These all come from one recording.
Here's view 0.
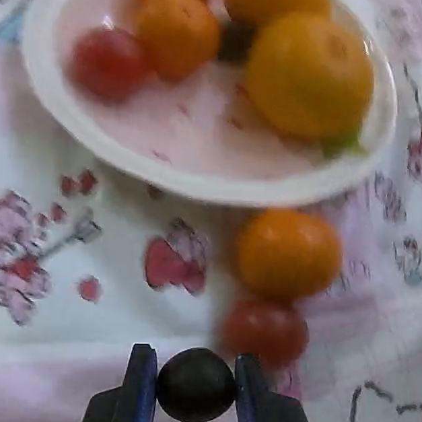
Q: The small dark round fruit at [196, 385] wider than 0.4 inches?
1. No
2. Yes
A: 2
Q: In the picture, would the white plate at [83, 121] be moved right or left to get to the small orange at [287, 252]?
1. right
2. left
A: 1
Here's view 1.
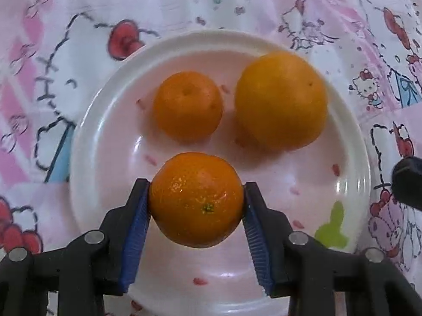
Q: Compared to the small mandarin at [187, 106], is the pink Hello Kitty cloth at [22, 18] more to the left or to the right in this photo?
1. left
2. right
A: 1
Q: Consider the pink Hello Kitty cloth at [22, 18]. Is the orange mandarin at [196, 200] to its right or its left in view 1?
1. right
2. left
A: 1
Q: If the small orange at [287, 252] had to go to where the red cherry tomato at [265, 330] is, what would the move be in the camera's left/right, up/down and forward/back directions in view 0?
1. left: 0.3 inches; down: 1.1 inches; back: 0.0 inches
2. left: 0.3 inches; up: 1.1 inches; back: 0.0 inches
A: 1
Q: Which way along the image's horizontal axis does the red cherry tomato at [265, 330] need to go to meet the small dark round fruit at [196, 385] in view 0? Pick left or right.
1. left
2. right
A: 1
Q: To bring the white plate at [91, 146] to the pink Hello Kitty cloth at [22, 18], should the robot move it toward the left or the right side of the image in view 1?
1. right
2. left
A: 2
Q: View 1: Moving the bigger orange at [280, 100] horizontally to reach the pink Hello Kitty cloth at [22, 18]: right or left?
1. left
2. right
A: 1
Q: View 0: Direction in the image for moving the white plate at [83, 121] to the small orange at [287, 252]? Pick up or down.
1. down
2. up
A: 1
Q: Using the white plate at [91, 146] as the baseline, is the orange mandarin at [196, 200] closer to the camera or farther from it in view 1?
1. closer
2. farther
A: 1
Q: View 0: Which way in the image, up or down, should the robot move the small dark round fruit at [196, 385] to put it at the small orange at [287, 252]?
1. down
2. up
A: 2
